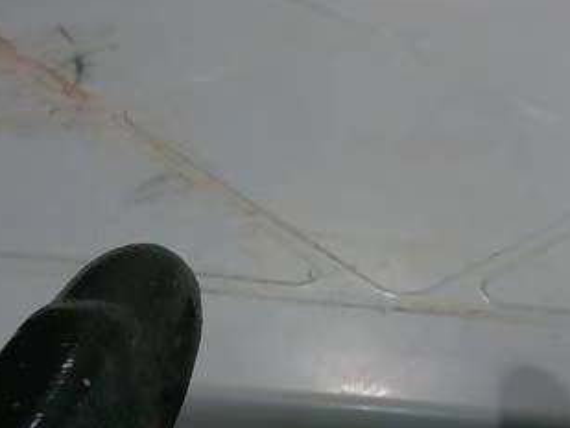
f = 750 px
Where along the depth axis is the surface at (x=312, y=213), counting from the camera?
18.6 cm
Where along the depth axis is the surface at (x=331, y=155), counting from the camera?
20.8 cm
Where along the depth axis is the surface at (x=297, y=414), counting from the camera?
13.9 cm
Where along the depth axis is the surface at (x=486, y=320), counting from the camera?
15.9 cm
